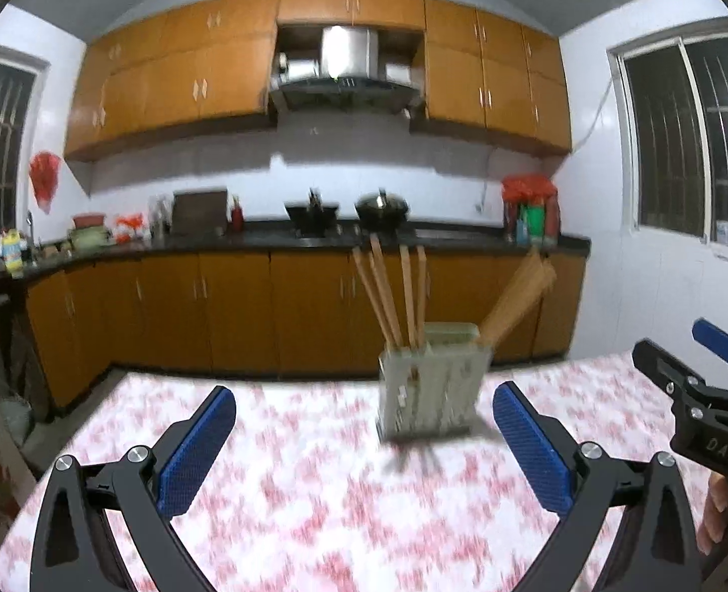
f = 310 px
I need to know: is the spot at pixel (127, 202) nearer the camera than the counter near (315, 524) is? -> No.
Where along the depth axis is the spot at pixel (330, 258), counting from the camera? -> Approximately 5 feet.
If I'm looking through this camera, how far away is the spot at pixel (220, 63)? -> Approximately 4 feet.
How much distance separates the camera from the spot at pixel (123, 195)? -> Approximately 6 feet.
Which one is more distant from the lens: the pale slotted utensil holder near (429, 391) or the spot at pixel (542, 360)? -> The spot at pixel (542, 360).
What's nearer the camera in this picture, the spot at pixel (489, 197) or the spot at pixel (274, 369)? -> The spot at pixel (274, 369).
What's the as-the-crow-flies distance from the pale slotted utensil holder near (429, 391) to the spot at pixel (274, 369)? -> Approximately 5 feet.
